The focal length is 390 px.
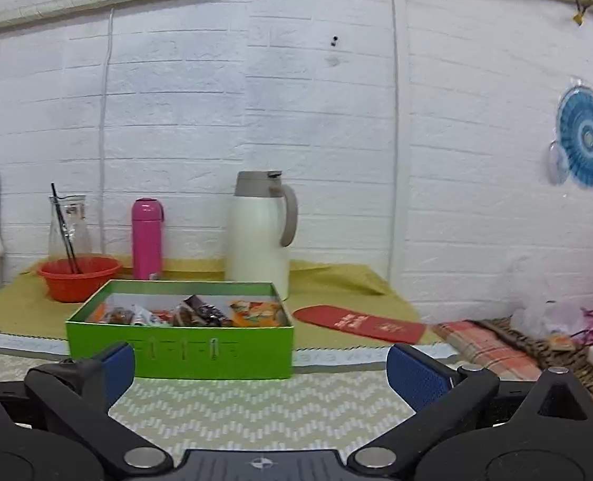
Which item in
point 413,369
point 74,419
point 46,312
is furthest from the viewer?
point 46,312

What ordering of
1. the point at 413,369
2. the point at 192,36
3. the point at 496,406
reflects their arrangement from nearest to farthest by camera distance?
the point at 496,406 → the point at 413,369 → the point at 192,36

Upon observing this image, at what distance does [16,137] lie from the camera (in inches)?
29.60

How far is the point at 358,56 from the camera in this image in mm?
838

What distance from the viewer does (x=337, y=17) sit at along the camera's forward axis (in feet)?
2.679

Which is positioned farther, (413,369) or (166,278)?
(166,278)

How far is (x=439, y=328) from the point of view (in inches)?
35.44

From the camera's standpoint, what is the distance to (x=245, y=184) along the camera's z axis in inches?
29.76

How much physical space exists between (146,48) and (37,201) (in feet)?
1.462

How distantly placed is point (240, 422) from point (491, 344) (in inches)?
24.40

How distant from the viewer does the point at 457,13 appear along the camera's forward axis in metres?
0.849

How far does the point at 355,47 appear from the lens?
834 mm

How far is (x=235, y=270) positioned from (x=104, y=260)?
0.302 m

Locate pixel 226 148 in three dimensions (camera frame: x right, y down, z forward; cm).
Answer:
(-15.1, -20.1, 83.3)

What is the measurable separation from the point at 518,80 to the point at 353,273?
71.5cm

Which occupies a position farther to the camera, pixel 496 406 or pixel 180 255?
pixel 180 255

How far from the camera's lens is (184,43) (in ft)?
2.565

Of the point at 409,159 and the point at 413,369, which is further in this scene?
the point at 409,159

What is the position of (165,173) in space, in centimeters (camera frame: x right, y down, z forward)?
(-28.5, -14.8, 82.3)

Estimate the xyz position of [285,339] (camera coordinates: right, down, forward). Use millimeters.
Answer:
(-12, 117, 455)

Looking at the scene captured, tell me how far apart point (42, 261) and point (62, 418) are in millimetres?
939

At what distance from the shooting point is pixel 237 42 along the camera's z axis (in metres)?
0.799

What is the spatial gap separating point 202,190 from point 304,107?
29.2cm
